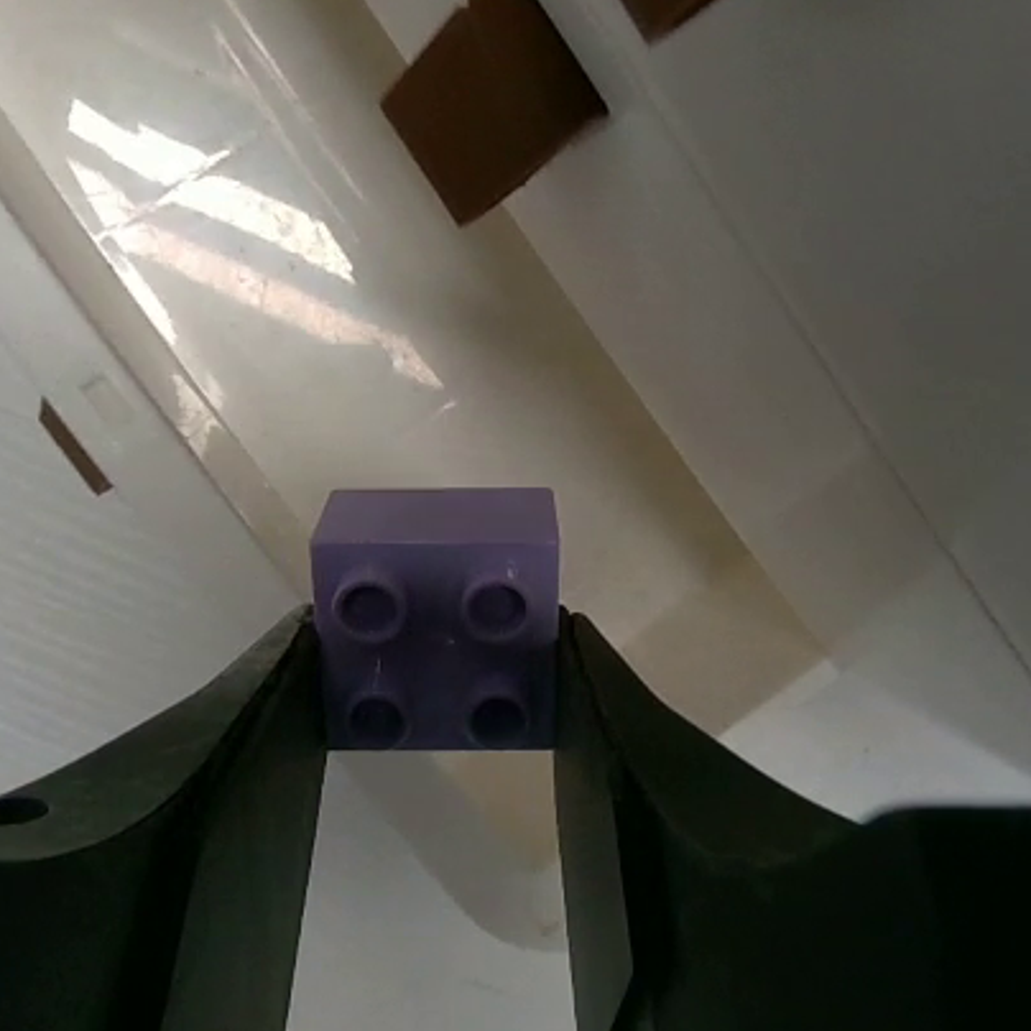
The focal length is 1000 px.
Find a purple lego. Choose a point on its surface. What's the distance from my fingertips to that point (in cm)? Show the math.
Where the fingertips would meet: at (443, 634), depth ~ 14.9 cm
Purple lego: at (437, 583), depth ~ 12.8 cm
Ahead = object depth - fingertip depth = 12.8 - 14.9 = -2.1 cm
Right of the fingertips ~ 0.0 cm
Down from the fingertips ~ -0.9 cm
Distance = sqrt(ahead**2 + right**2 + down**2) = sqrt((-2.1)**2 + 0.0**2 + (-0.9)**2) = 2.3 cm
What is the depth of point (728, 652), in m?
0.227
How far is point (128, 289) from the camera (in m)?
0.237
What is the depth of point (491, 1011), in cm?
27.5
